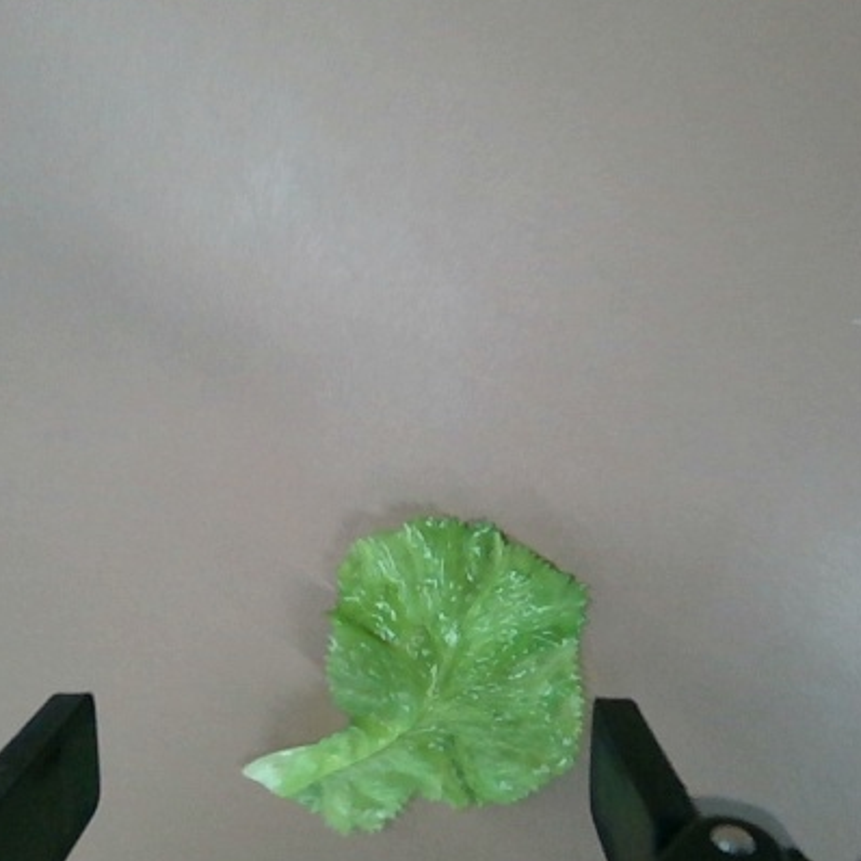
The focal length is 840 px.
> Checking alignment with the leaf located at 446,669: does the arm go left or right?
right
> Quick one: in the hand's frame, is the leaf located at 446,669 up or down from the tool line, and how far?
down by 6.0 centimetres
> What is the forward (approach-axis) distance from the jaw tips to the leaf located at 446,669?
19.3 centimetres
